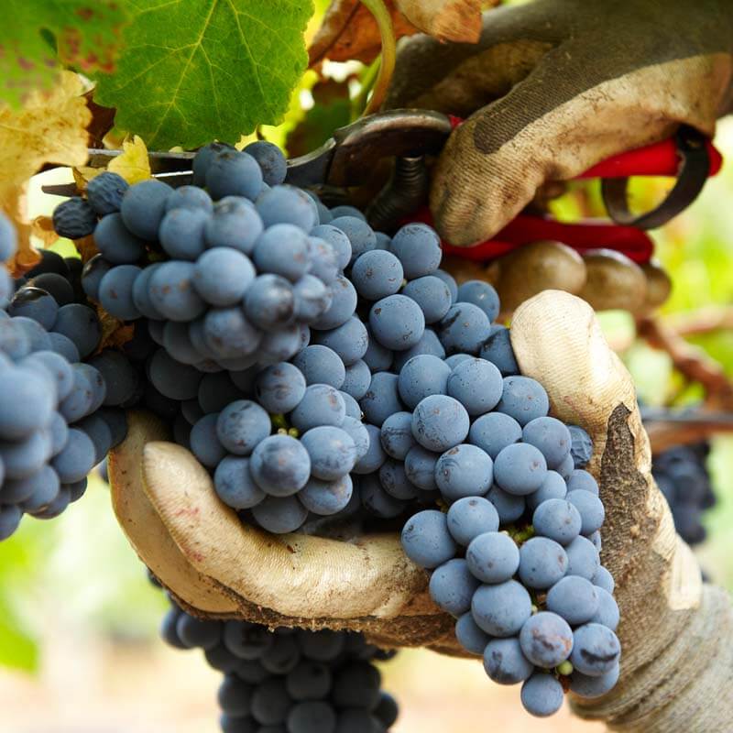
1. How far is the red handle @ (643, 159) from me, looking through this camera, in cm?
Depth: 42.9 cm.
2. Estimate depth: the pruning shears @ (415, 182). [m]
That's 0.401 m.
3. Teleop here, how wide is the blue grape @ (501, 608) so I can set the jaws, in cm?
About 1.4 cm across.
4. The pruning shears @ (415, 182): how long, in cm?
About 19.3 cm, I think.
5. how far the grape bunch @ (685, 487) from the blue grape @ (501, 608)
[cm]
That's roughly 30.0 cm.
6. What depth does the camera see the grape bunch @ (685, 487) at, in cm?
About 60.8 cm from the camera.
